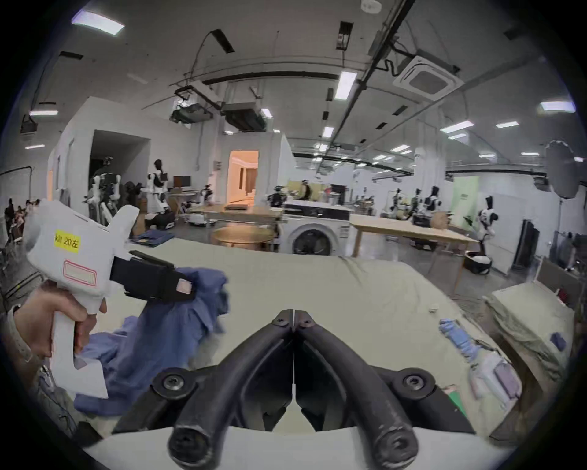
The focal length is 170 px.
the spot at pixel (397,273) distance to camera = 2.9 ft.
the spot at pixel (181,149) distance to camera = 14.8 ft.
the spot at pixel (227,173) distance to camera = 19.9 ft.
the spot at pixel (404,262) distance to camera = 8.8 ft.
the spot at pixel (238,192) distance to camera = 21.3 ft.
